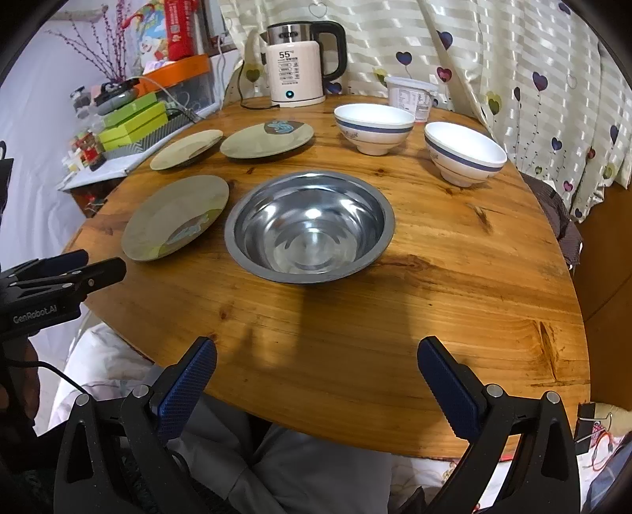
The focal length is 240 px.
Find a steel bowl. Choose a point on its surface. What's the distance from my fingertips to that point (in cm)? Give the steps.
Where the fingertips would meet: at (317, 334), depth ≈ 12.9 cm
Steel bowl: at (310, 225), depth ≈ 21.9 cm
Ahead = object depth - fingertip depth = 21.9 - 12.9 = 9.0 cm
Right of the fingertips ≈ -0.6 cm
Down from the fingertips ≈ -7.5 cm
Total distance = sqrt(ahead^2 + right^2 + down^2) = sqrt(9.0^2 + (-0.6)^2 + (-7.5)^2) = 11.7 cm
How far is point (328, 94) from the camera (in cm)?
58.9
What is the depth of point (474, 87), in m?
0.392
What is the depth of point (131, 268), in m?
0.216
